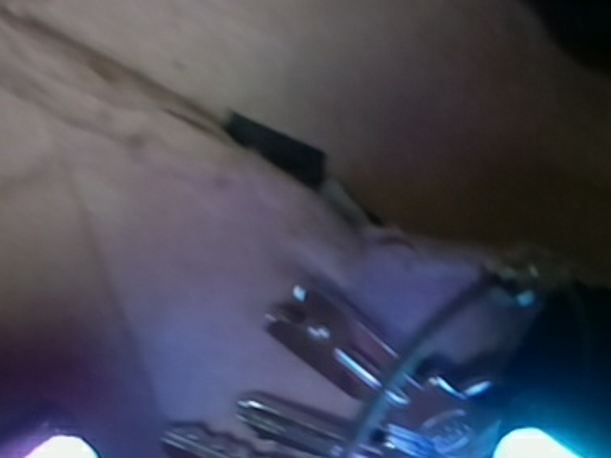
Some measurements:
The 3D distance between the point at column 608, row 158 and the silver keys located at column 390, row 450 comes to 0.049 m.
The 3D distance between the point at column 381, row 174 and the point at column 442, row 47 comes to 0.017 m.
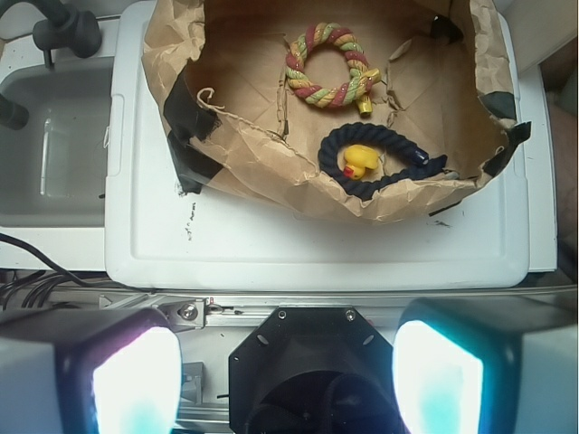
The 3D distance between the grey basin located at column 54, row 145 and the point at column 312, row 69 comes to 0.276 m.
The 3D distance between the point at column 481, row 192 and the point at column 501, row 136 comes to 0.121 m.
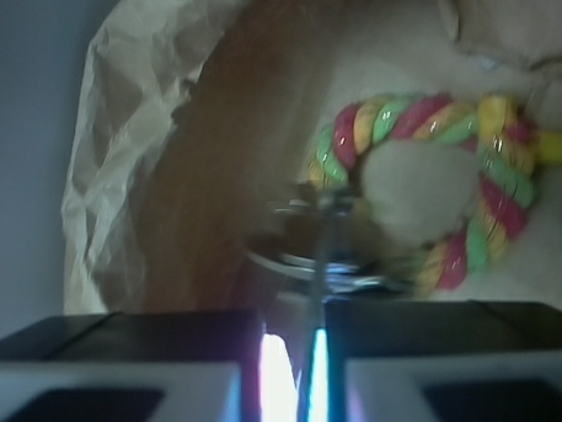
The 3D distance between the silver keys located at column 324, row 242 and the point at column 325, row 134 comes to 0.049 m.
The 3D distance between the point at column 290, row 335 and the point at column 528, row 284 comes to 0.103 m.
